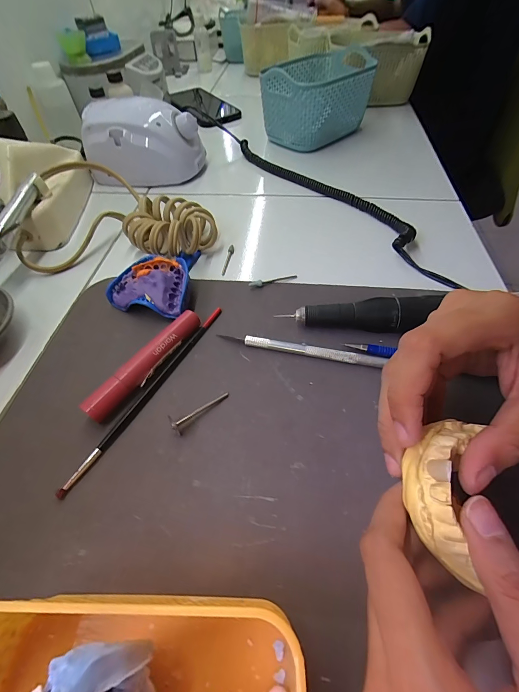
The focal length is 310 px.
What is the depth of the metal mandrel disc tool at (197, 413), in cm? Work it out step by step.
Edge pixels: (170, 426), (228, 396)
Real span parallel to the image plane ≈ 4.5 cm
Span in pixels = sqrt((228 - 170)^2 + (426 - 396)^2) = 65 px
Depth = focal length * real span / span in pixels = 310 * 4.5 / 65 = 21.5 cm
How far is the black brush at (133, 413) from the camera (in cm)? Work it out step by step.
Edge pixels: (216, 308), (57, 498)
Real span parallel to the image plane ≈ 18.3 cm
Span in pixels = sqrt((216 - 57)^2 + (498 - 308)^2) = 248 px
Depth = focal length * real span / span in pixels = 310 * 18.3 / 248 = 22.9 cm
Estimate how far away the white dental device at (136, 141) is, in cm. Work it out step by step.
Edge pixels: (82, 143), (203, 144)
Real span parallel to the image plane ≈ 16.3 cm
Span in pixels = sqrt((203 - 82)^2 + (144 - 143)^2) = 121 px
Depth = focal length * real span / span in pixels = 310 * 16.3 / 121 = 41.8 cm
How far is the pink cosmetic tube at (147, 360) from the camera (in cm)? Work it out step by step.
Edge pixels: (87, 415), (197, 314)
Real span parallel to the image plane ≈ 11.3 cm
Span in pixels = sqrt((197 - 87)^2 + (415 - 314)^2) = 149 px
Depth = focal length * real span / span in pixels = 310 * 11.3 / 149 = 23.5 cm
